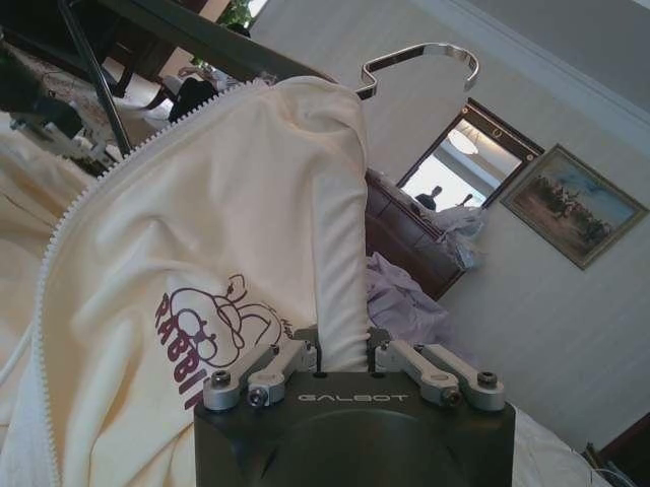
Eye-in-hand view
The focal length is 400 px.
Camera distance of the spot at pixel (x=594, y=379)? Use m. 2.94 metres
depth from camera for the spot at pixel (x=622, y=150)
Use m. 2.95 metres
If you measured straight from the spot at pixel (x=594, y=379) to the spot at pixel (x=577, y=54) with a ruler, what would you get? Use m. 2.41 metres
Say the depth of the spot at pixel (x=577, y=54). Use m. 2.87 metres
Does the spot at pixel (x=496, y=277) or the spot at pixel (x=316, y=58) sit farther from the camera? the spot at pixel (x=316, y=58)
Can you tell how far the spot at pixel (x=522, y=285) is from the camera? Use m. 3.15 metres
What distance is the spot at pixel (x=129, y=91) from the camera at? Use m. 3.70 metres
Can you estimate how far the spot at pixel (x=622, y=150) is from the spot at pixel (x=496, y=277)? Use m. 1.30 metres
